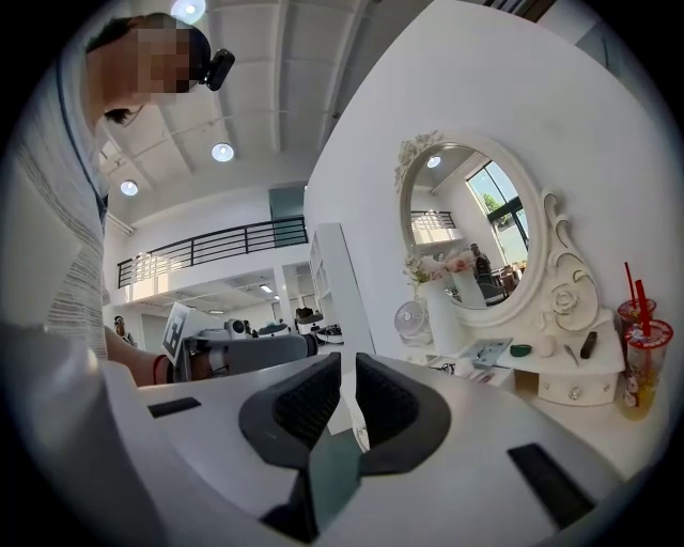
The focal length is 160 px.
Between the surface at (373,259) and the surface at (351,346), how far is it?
0.78 m
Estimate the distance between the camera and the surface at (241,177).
3.83 m
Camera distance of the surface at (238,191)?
4.00 m
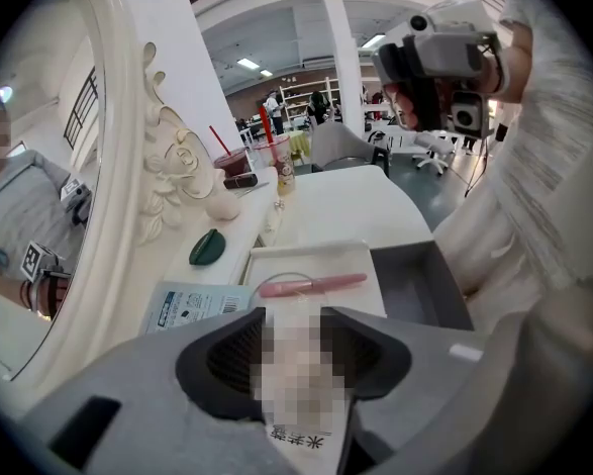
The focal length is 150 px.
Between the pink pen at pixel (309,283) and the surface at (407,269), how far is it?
0.15 m
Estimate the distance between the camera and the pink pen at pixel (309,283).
0.14 m
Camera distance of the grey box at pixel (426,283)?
0.17 m
